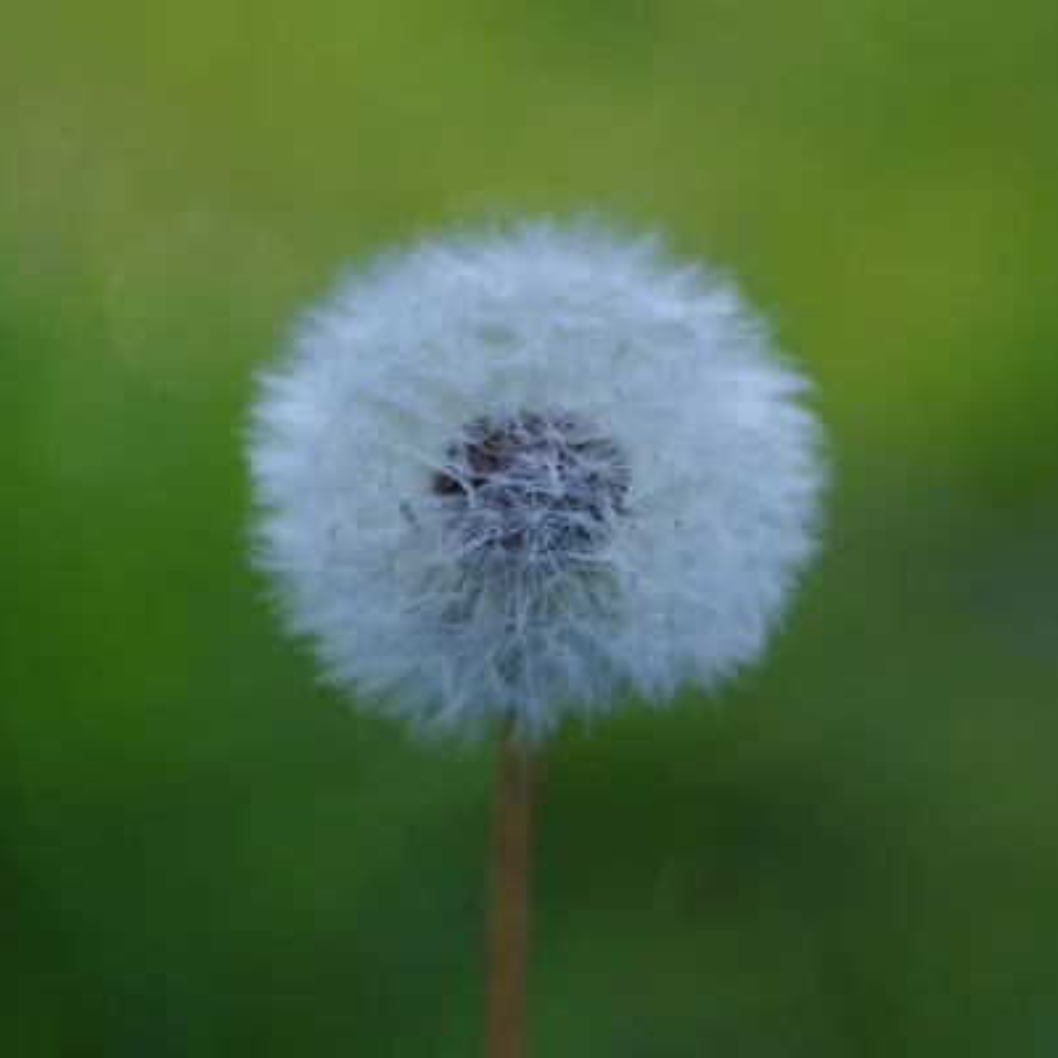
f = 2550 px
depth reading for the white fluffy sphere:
18.7 centimetres.
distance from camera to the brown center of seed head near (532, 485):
18.6 centimetres.
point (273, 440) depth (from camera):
19.6 centimetres.
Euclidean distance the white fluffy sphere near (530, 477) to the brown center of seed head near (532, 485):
0.1 centimetres.
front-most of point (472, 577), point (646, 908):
Point (472, 577).
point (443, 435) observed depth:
19.0 centimetres.
